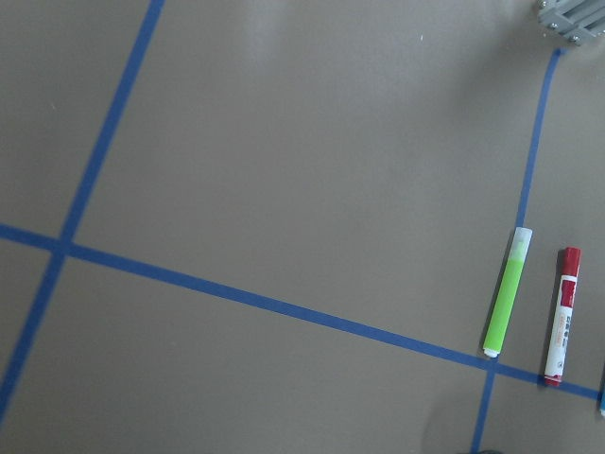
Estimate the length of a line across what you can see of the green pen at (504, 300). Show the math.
Actual size ~ 13.5 cm
Endpoints: (489, 356), (524, 228)
Size in the image = sqrt((524 - 489)**2 + (356 - 228)**2) = 133 px
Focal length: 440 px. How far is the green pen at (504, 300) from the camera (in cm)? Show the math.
Distance = focal length * actual size / size in the image = 440 * 13.5 / 133 = 44.7 cm
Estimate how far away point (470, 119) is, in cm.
44.9
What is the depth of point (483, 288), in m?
0.439
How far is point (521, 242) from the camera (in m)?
0.445
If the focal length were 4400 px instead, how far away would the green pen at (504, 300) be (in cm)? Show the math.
Distance = focal length * actual size / size in the image = 4400 * 13.5 / 133 = 446.6 cm
